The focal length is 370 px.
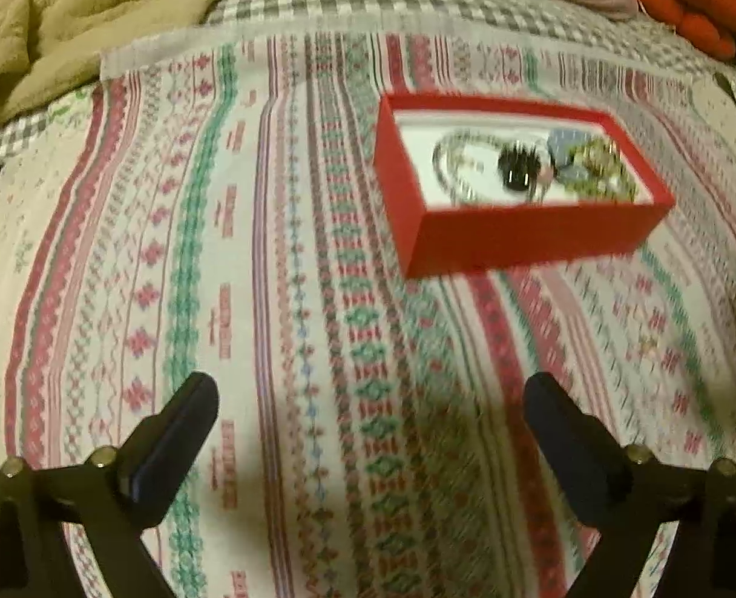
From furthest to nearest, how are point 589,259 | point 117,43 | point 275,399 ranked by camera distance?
point 117,43
point 589,259
point 275,399

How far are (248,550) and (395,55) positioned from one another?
0.389 m

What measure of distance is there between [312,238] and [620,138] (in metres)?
0.229

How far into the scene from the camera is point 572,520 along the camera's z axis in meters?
0.136

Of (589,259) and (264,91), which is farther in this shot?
(264,91)

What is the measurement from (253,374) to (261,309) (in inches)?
1.31

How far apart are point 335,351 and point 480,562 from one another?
119 millimetres

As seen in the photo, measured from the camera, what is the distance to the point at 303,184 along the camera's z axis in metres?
0.220

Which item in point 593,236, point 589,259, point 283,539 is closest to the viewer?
point 283,539

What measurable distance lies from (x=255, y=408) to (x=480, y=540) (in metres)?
0.118

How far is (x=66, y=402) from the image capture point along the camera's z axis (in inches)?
6.20

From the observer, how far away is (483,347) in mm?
178

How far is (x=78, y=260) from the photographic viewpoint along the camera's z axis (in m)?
0.204

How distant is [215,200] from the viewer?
21.0cm

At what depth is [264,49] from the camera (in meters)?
0.274

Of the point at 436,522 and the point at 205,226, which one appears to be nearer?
the point at 436,522

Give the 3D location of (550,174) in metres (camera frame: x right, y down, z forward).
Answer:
(0.105, -0.070, 0.187)

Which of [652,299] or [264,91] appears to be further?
[264,91]

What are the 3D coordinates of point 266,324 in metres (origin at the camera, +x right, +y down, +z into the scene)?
(-0.050, 0.013, 0.177)

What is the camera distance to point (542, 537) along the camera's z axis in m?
0.133

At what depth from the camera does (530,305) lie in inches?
7.49

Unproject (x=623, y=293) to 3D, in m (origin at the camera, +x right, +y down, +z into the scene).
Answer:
(0.163, -0.001, 0.198)

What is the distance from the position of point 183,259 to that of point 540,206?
18.9 centimetres
